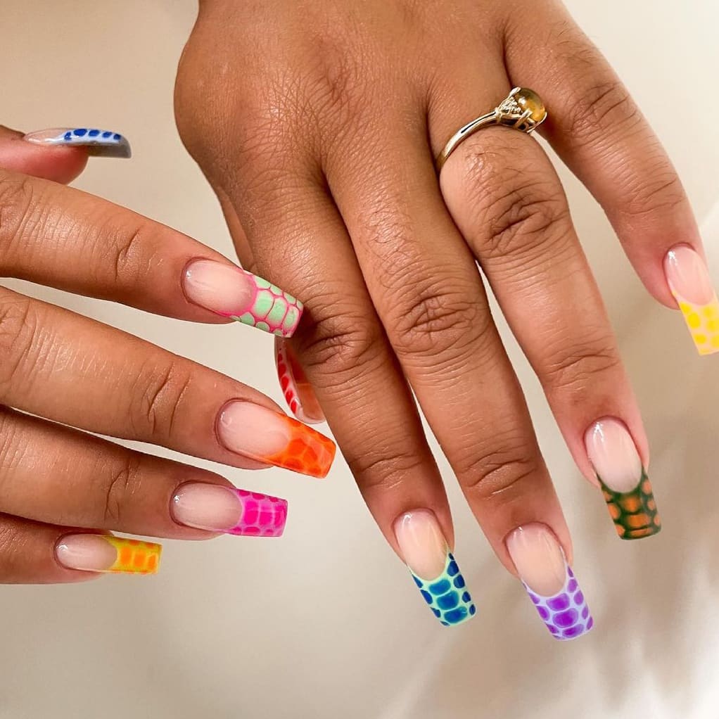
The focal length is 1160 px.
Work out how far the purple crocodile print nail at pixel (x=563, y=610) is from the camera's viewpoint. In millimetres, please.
214 mm
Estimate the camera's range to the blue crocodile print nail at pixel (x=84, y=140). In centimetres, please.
23.6 cm
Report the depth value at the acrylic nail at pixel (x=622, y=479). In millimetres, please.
207 mm
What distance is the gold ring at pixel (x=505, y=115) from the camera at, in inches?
8.4 in
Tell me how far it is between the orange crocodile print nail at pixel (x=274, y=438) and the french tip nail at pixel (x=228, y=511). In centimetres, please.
1.7 cm
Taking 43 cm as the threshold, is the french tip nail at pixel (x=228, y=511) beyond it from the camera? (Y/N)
N
